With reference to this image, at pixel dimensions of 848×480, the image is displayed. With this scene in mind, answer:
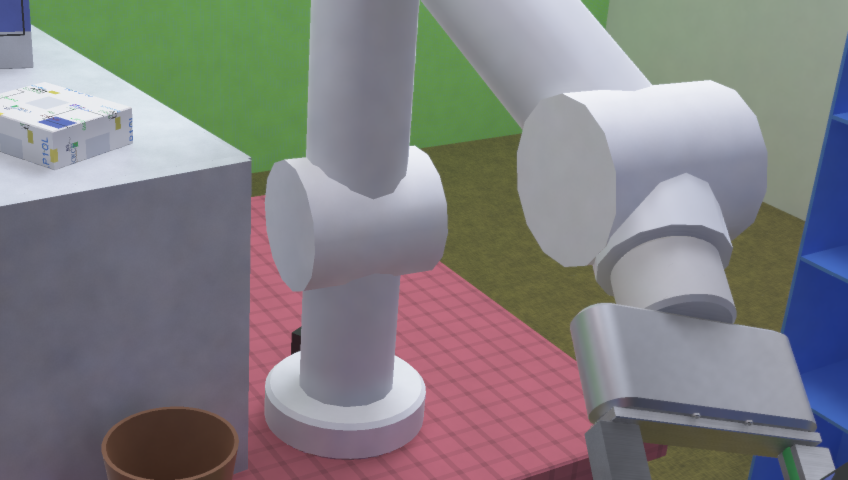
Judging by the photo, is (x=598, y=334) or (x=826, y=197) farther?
(x=826, y=197)

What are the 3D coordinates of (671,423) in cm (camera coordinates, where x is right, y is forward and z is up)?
(12.6, 59.0, -9.3)

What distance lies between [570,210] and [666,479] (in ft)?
5.904

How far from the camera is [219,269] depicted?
0.833 m

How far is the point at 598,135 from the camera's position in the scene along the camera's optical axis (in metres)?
0.653

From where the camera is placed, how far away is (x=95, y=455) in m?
0.824

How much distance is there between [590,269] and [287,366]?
234.6cm

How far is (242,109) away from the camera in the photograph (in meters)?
3.659

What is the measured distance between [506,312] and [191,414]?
1.496ft

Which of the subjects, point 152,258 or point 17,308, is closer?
point 17,308

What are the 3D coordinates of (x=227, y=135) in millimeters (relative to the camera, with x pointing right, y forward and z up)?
(-621, 3665, 330)

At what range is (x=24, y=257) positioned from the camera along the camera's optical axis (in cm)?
73.4

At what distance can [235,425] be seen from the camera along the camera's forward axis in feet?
2.941

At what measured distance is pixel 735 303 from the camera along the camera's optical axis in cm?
314.0

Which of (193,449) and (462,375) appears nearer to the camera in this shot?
(193,449)

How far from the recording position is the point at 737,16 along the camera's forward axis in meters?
3.827

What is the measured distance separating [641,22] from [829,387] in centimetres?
226.9
